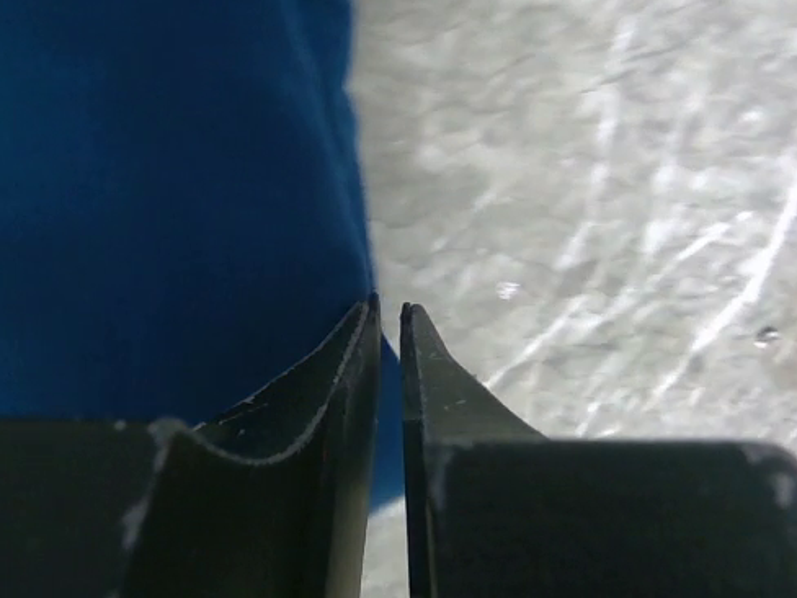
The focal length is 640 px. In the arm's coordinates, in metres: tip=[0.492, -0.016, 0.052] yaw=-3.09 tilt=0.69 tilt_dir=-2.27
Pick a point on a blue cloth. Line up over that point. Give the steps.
Blue cloth: pixel (133, 219)
Going straight down, the gripper lands at: (347, 273)
Error right in the image ≈ -0.049 m
Error up in the image ≈ 0.022 m
Image right, in the arm's axes = (cos(yaw), sin(yaw)) = (cos(-3.09), sin(-3.09)) = (-0.999, -0.052)
Image up, in the arm's axes = (-sin(yaw), cos(yaw)) = (0.052, -0.999)
Move = error right × image right + error up × image up = -0.049 × (-0.999, -0.052) + 0.022 × (0.052, -0.999) = (0.050, -0.019) m
Goal = tip + move = (0.492, -0.016) + (0.050, -0.019) = (0.542, -0.035) m
Distance to move = √(0.050² + (-0.019)²) = 0.053 m
Lined up already (within 0.02 m)? 0.053 ≥ 0.02, so no
